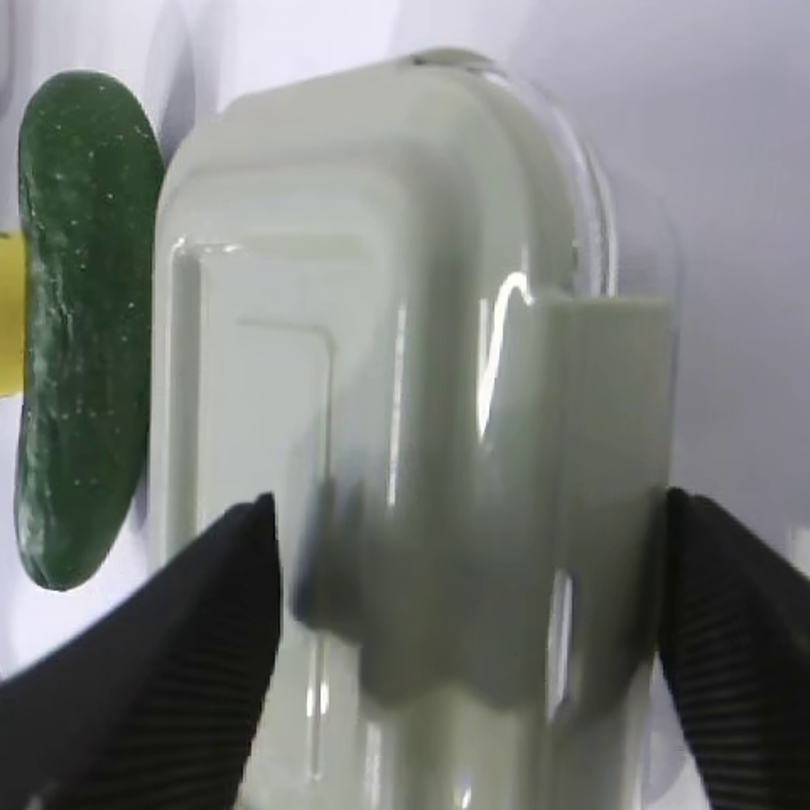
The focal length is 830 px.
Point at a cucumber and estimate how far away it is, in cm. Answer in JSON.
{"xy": [90, 164], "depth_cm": 24.9}
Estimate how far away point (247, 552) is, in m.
0.102
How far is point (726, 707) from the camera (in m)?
0.094
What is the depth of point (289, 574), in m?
0.120
